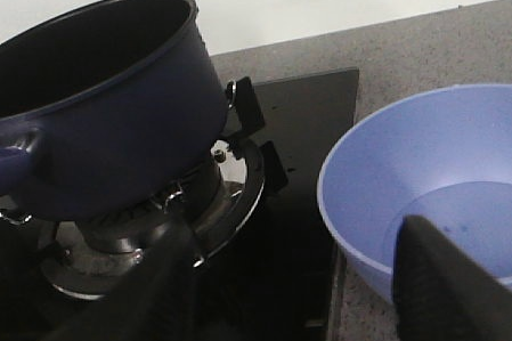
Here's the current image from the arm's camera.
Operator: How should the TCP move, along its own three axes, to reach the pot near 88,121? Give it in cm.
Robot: The hand-frame displacement from the fingertips to the pot near 88,121 is 11.2 cm to the left, 4.3 cm down and 18.8 cm forward.
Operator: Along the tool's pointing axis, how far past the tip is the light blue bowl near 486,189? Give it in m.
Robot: Looks like 0.190 m.
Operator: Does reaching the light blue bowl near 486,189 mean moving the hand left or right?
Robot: That's right.
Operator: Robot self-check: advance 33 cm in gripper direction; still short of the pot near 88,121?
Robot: No
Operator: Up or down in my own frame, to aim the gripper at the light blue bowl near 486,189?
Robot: For pointing at the light blue bowl near 486,189, the required vertical shift in the gripper's own frame is down.
